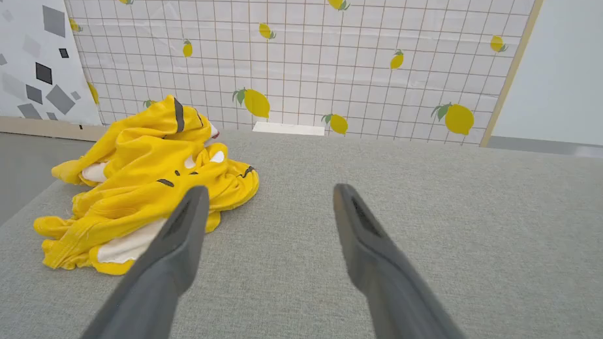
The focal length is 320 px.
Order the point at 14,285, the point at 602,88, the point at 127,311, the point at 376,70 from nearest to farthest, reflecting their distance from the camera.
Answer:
the point at 127,311
the point at 14,285
the point at 376,70
the point at 602,88

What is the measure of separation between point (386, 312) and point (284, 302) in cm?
18.1

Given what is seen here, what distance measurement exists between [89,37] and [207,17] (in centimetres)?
38.5

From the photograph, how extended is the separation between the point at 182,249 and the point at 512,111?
127.1 centimetres

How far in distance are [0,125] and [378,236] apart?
1.561m

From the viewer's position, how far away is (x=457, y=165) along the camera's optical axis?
1.375 feet

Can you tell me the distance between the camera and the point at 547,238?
307 mm

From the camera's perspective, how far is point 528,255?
0.288 metres

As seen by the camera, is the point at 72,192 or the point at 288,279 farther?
the point at 72,192

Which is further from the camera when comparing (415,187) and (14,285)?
(415,187)

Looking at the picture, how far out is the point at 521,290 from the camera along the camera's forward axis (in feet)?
0.847

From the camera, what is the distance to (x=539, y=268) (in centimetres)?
27.7

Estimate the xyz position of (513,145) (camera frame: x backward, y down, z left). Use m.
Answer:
(-1.179, -0.085, -0.723)

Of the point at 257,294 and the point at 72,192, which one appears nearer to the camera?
the point at 257,294

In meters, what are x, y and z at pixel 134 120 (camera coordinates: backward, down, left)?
(-0.271, -0.045, 0.151)

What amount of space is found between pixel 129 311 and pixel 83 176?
1.009 ft

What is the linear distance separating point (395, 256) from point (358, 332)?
169 mm

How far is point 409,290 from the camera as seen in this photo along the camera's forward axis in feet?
0.226

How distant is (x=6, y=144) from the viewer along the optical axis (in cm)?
104.2

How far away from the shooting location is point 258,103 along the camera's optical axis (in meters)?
0.965

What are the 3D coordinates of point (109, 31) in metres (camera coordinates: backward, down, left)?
(-0.863, -0.408, 0.560)

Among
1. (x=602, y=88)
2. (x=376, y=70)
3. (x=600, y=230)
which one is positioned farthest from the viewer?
(x=602, y=88)

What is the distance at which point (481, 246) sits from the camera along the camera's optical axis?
0.965 feet
